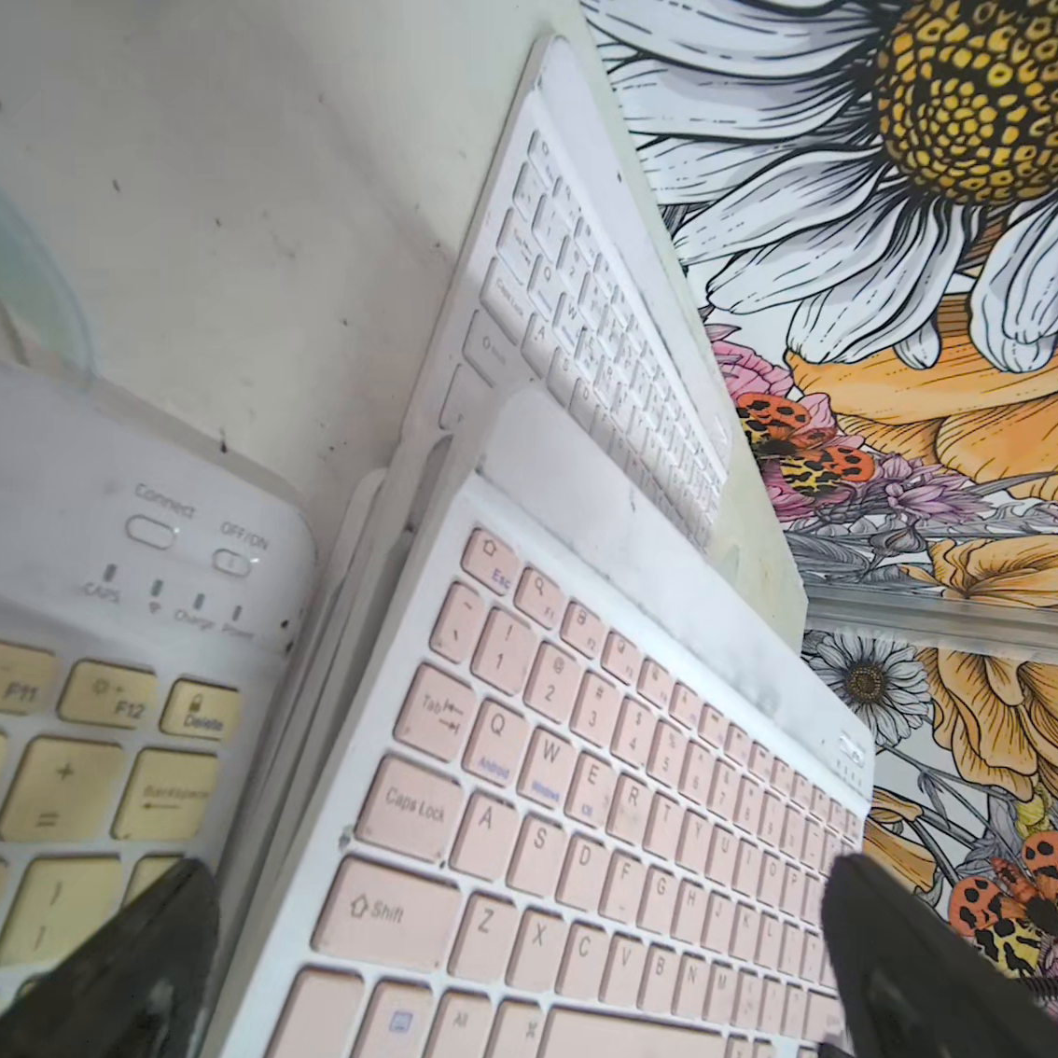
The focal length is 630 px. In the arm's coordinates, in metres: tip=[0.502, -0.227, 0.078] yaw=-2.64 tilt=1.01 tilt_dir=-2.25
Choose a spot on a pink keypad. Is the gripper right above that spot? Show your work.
Pink keypad: at (623, 825)
Spot straight below the gripper: (344, 807)
Gap right in the picture ≈ 0.085 m
Gap up in the picture ≈ -0.040 m
Picture right, in the arm's axes = (cos(yaw), sin(yaw)) = (cos(-2.64), sin(-2.64)) = (-0.877, -0.481)
Picture up, in the arm's axes = (-sin(yaw), cos(yaw)) = (0.481, -0.877)
Move = gap right × picture right + gap up × picture up = 0.085 × (-0.877, -0.481) + (-0.040) × (0.481, -0.877) = (-0.094, -0.006) m
Target = tip + move = (0.502, -0.227) + (-0.094, -0.006) = (0.408, -0.233) m
Length of the move = √((-0.094)² + (-0.006)²) = 0.094 m
Lined up (within 0.02 m)? 0.094 ≥ 0.02, so no
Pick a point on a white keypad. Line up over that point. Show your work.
White keypad: at (602, 340)
Spot straight below the gripper: (344, 807)
Gap right in the picture ≈ 0.144 m
Gap up in the picture ≈ 0.100 m
Picture right, in the arm's axes = (cos(yaw), sin(yaw)) = (cos(-2.64), sin(-2.64)) = (-0.877, -0.481)
Picture up, in the arm's axes = (-sin(yaw), cos(yaw)) = (0.481, -0.877)
Move = gap right × picture right + gap up × picture up = 0.144 × (-0.877, -0.481) + 0.100 × (0.481, -0.877) = (-0.078, -0.157) m
Target = tip + move = (0.502, -0.227) + (-0.078, -0.157) = (0.424, -0.384) m
Length of the move = √((-0.078)² + (-0.157)²) = 0.175 m
Lined up already (within 0.02 m)? 0.175 ≥ 0.02, so no
